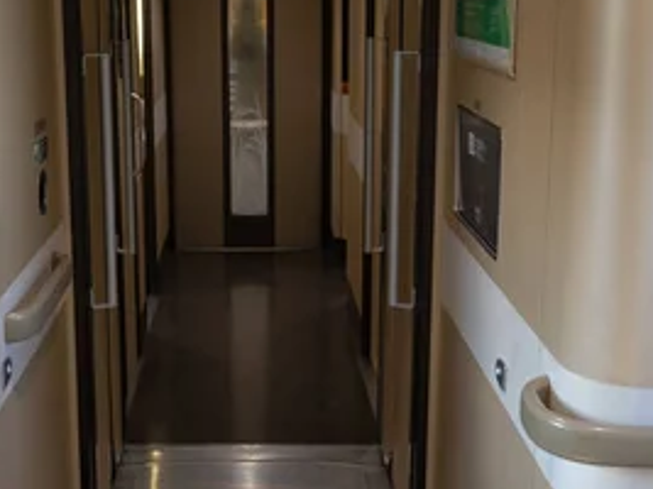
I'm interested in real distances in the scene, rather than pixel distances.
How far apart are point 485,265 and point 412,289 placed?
0.58m

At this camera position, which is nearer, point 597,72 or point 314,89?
point 597,72

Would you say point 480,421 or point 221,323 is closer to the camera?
point 480,421

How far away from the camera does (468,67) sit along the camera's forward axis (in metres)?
2.73

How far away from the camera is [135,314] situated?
182 inches

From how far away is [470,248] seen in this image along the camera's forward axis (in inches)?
107

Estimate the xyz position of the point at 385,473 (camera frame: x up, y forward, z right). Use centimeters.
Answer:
(-84, 380, 21)

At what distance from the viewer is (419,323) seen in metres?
3.12

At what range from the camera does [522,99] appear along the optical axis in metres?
2.22

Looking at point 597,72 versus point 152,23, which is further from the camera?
point 152,23

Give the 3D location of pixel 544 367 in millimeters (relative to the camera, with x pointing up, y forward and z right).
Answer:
(-245, 2077, 431)

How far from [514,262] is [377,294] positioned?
207 centimetres

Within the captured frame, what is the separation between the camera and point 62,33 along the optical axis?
2838 millimetres

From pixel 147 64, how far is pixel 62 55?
2.67m

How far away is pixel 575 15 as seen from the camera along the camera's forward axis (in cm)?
186

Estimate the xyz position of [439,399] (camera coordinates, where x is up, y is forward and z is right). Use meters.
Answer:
(-0.47, 3.12, 0.34)

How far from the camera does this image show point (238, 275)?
6.32 m

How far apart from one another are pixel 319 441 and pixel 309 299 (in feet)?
6.02

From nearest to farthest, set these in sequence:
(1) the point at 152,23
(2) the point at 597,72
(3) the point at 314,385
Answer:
(2) the point at 597,72 → (3) the point at 314,385 → (1) the point at 152,23

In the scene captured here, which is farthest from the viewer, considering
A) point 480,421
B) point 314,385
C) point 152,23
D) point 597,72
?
point 152,23

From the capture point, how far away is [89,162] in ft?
9.83

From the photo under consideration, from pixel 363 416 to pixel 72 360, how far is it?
1.61 m

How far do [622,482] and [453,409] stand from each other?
1.09 m
